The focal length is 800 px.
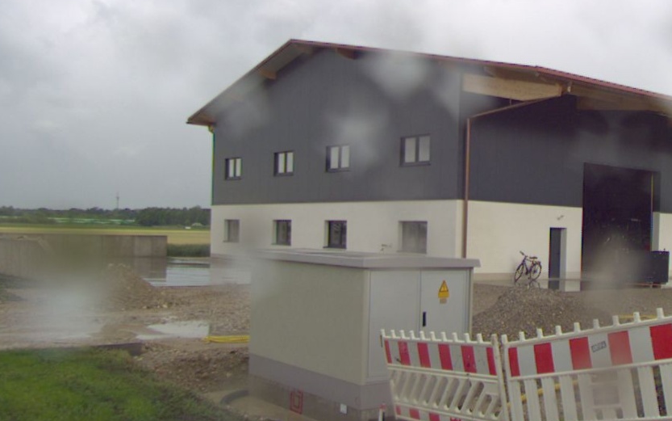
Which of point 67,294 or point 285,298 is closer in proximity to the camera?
point 285,298

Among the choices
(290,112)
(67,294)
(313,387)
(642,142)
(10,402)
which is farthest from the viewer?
(290,112)

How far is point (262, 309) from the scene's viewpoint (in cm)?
1255

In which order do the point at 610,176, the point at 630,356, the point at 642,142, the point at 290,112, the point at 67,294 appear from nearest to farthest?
1. the point at 630,356
2. the point at 67,294
3. the point at 642,142
4. the point at 290,112
5. the point at 610,176

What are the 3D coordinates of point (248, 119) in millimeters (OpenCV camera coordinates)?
(-4697, -4795, 45188)

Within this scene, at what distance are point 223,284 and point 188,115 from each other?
25.8m

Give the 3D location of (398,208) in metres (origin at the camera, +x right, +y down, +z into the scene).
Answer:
(2.62, -0.06, 33.53)

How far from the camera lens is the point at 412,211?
3268cm

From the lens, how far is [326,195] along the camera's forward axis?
38260mm

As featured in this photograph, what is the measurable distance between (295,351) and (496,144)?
21437mm

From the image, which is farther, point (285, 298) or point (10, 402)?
point (285, 298)

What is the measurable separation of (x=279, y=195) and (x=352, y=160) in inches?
264

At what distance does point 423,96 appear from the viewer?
106ft

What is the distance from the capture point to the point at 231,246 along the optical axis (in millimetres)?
46487

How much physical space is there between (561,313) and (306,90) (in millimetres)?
26229

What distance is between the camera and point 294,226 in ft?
133

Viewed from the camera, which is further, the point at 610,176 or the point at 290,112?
the point at 610,176

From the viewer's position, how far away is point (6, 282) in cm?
2318

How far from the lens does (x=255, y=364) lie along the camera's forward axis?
12.7 metres

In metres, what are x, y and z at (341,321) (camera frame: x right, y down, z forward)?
(0.08, 1.41, 10.70)

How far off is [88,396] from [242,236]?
35887 mm

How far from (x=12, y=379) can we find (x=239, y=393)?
140 inches

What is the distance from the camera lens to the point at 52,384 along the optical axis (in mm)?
10188
